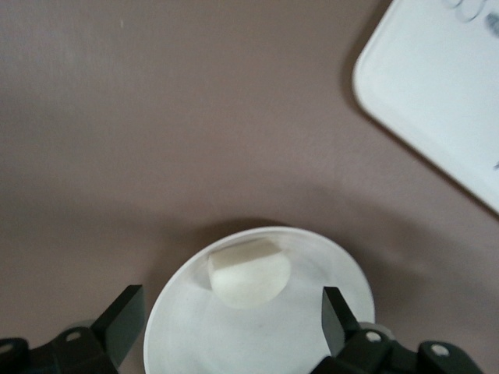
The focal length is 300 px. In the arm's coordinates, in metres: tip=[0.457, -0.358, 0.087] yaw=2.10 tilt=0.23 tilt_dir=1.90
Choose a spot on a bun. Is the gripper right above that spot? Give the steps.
Bun: at (249, 271)
Spot straight below the gripper: (215, 252)
Offset right in the picture: about 0.028 m
Offset up in the picture: about -0.020 m
Picture right, in the arm's axes = (cos(yaw), sin(yaw)) = (cos(2.10), sin(2.10)) = (-0.505, 0.863)
Picture up, in the arm's axes = (-sin(yaw), cos(yaw)) = (-0.863, -0.505)
Move = offset right * picture right + offset up * picture up = 0.028 * (-0.505, 0.863) + (-0.020) * (-0.863, -0.505) = (0.003, 0.034) m
Goal = tip + move = (0.457, -0.358) + (0.003, 0.034) = (0.460, -0.324) m
Distance to move = sqrt(0.003^2 + 0.034^2) = 0.034 m
Lined up (within 0.02 m)? 0.034 >= 0.02, so no
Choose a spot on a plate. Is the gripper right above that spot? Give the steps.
Plate: at (187, 327)
Spot straight below the gripper: (215, 252)
Offset right in the picture: about -0.027 m
Offset up in the picture: about -0.065 m
Picture right, in the arm's axes = (cos(yaw), sin(yaw)) = (cos(2.10), sin(2.10)) = (-0.505, 0.863)
Picture up, in the arm's axes = (-sin(yaw), cos(yaw)) = (-0.863, -0.505)
Move = offset right * picture right + offset up * picture up = -0.027 * (-0.505, 0.863) + (-0.065) * (-0.863, -0.505) = (0.070, 0.010) m
Goal = tip + move = (0.457, -0.358) + (0.070, 0.010) = (0.527, -0.348) m
Distance to move = sqrt(0.070^2 + 0.010^2) = 0.071 m
Lined up (within 0.02 m)? 0.071 >= 0.02, so no
